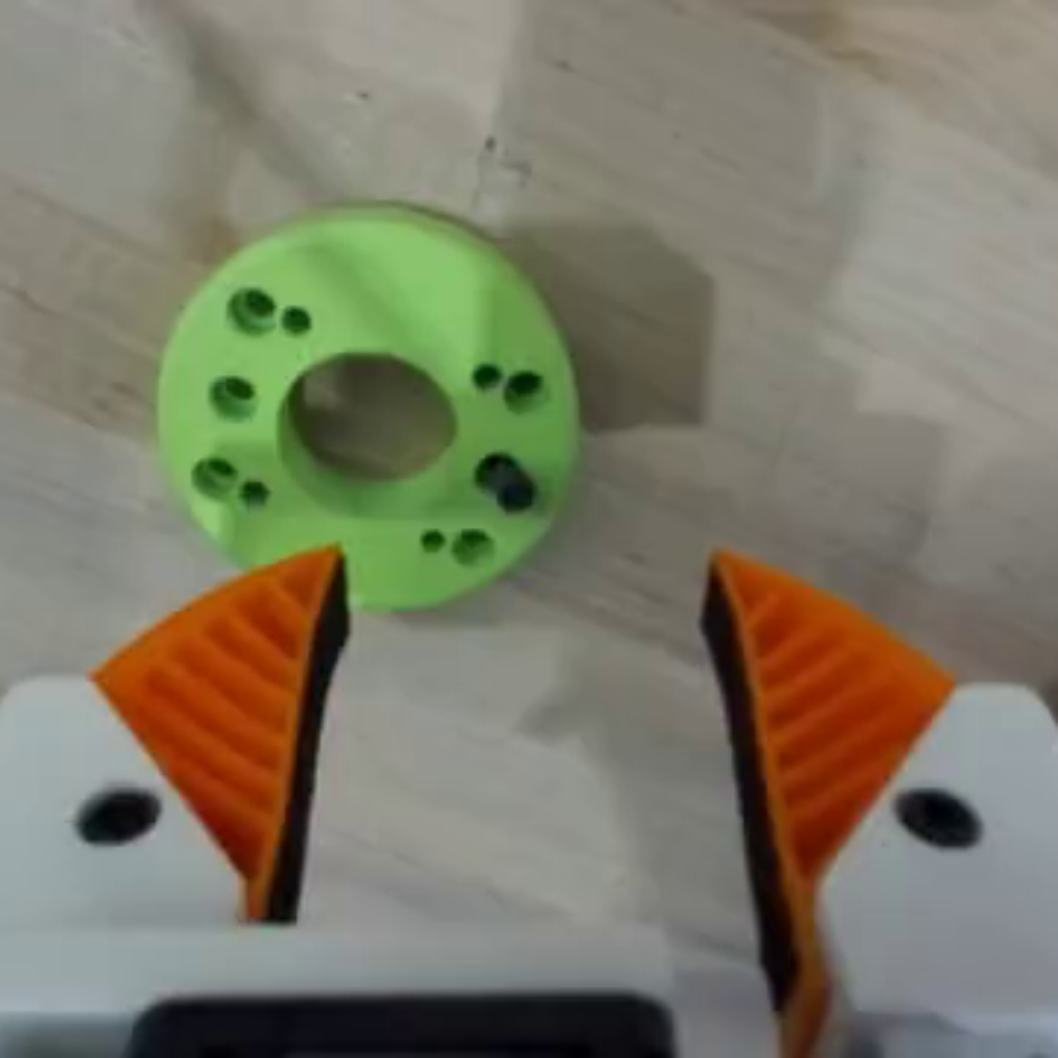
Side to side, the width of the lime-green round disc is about 8.8 cm.
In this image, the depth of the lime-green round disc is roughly 21.3 cm.
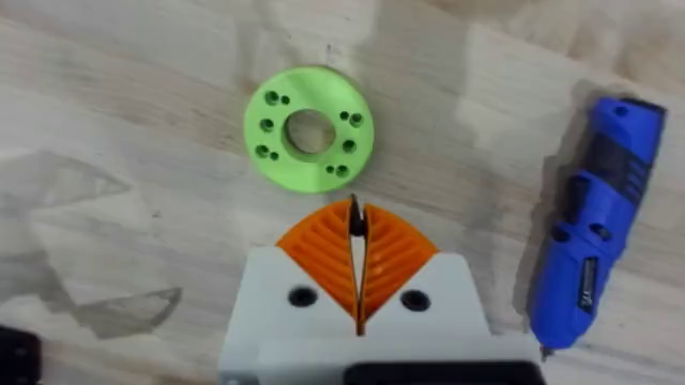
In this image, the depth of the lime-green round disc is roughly 25.6 cm.
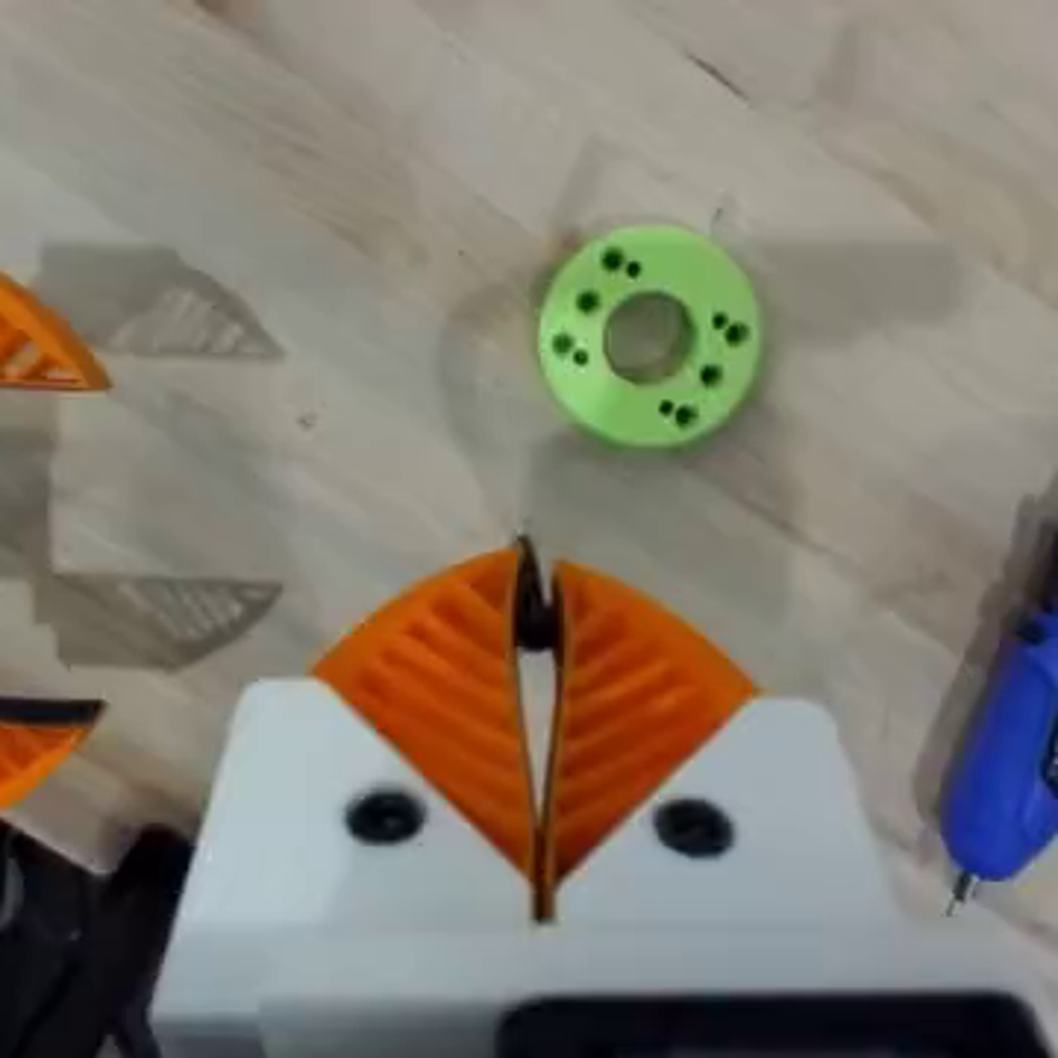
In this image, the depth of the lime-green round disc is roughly 42.6 cm.
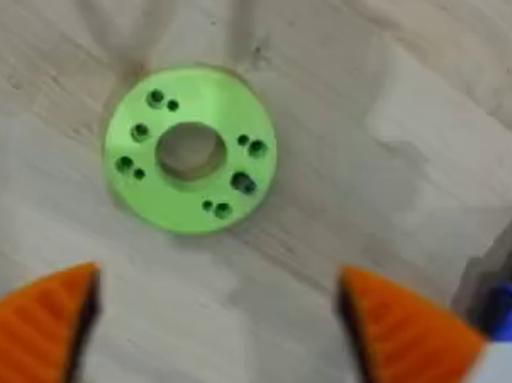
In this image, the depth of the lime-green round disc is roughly 31.0 cm.
